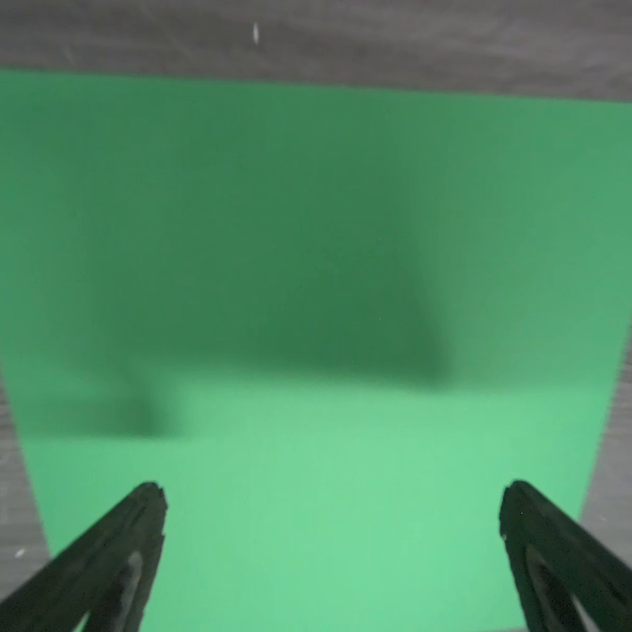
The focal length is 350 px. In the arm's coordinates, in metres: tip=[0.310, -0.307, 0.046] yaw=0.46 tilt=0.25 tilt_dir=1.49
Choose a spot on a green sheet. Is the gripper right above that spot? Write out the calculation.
Green sheet: at (305, 246)
Going straight down, the gripper lands at: (314, 442)
Offset right in the picture: about -0.002 m
Offset up in the picture: about 0.063 m
Picture right, in the arm's axes = (cos(yaw), sin(yaw)) = (cos(0.46), sin(0.46)) = (0.896, 0.444)
Picture up, in the arm's axes = (-sin(yaw), cos(yaw)) = (-0.444, 0.896)
Move = offset right * picture right + offset up * picture up = -0.002 * (0.896, 0.444) + 0.063 * (-0.444, 0.896) = (-0.030, 0.056) m
New position = tip + move = (0.310, -0.307) + (-0.030, 0.056) = (0.280, -0.251) m
Distance to move = sqrt((-0.030)^2 + 0.056^2) = 0.064 m
Lined up (within 0.02 m)? 0.064 >= 0.02, so no
